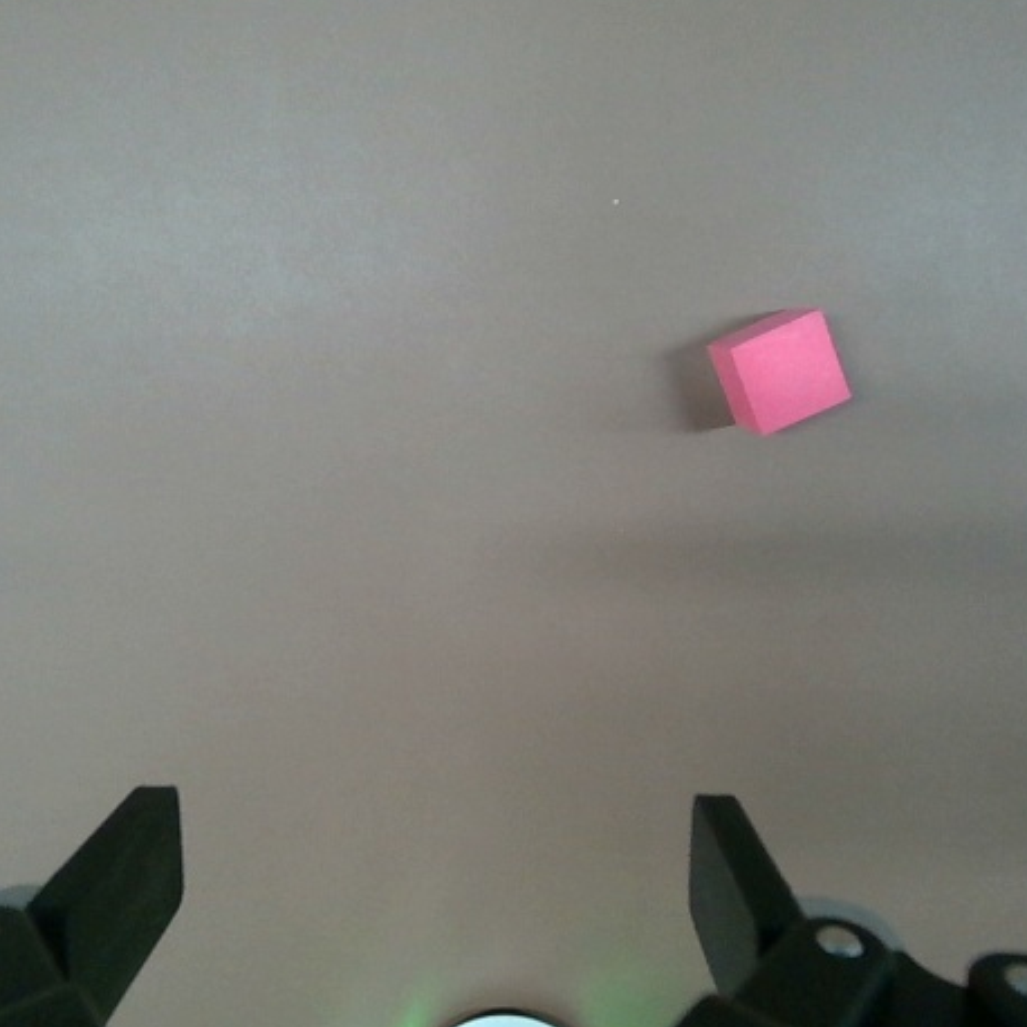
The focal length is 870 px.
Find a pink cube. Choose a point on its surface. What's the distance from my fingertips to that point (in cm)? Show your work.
Where the fingertips would meet: pixel (436, 842), depth ~ 16.4 cm
Pink cube: pixel (781, 371), depth ~ 53.3 cm
Ahead = object depth - fingertip depth = 53.3 - 16.4 = 36.9 cm
Right of the fingertips ~ 18.8 cm
Down from the fingertips ~ -15.0 cm
Distance = sqrt(ahead**2 + right**2 + down**2) = sqrt(36.9**2 + 18.8**2 + (-15.0)**2) = 44.0 cm
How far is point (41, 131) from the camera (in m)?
0.563
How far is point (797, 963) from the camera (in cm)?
10.1
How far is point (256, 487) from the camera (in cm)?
61.5
